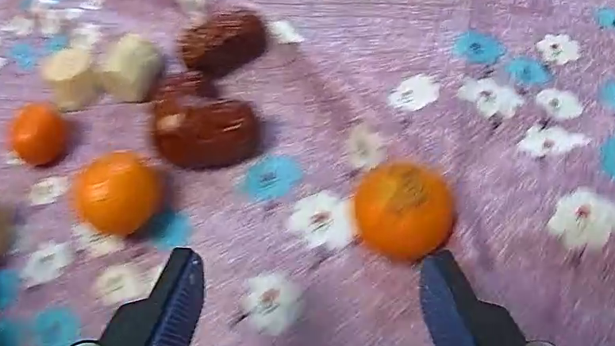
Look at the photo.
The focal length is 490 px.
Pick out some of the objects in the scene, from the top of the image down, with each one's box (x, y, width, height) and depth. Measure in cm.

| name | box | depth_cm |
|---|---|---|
| dried red date | [179, 10, 88, 67] | 22.8 |
| beige cylindrical piece | [100, 33, 63, 69] | 23.0 |
| beige cylindrical piece | [40, 48, 61, 65] | 24.2 |
| orange fruit | [8, 102, 60, 65] | 21.5 |
| orange fruit | [74, 151, 89, 85] | 17.1 |
| orange fruit | [353, 162, 102, 100] | 14.4 |

